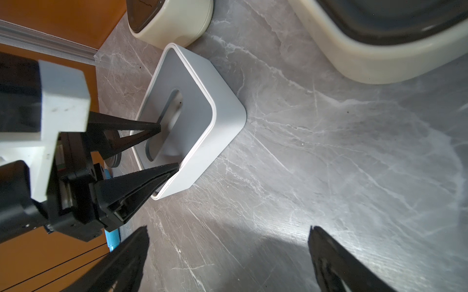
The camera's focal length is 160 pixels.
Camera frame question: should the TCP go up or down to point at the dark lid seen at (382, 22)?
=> Up
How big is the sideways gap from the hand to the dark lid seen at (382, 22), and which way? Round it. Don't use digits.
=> Three inches right
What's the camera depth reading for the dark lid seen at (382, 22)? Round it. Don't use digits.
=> Three inches
